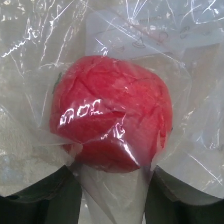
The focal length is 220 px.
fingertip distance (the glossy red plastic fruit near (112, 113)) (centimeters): 5.7
